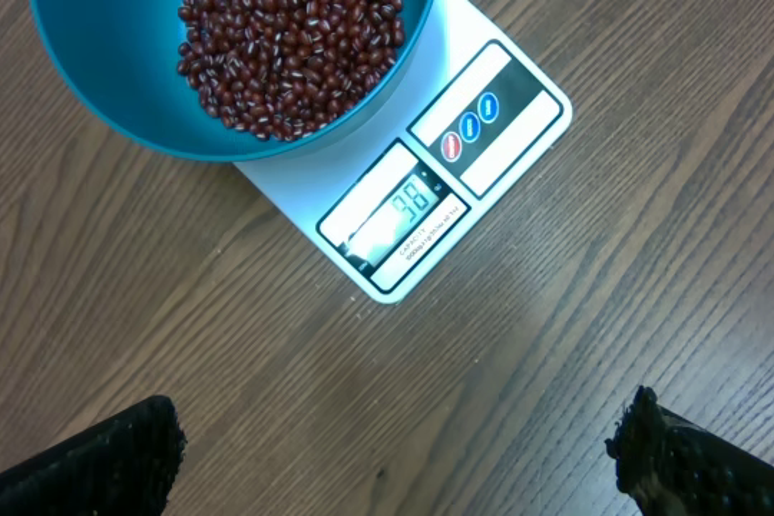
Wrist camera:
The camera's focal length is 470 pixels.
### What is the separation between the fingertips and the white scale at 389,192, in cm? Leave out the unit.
17.4

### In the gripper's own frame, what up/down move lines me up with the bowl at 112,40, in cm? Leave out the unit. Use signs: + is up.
6.9

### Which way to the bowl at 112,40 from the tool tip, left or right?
left

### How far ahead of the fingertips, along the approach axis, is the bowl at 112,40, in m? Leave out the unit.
0.166

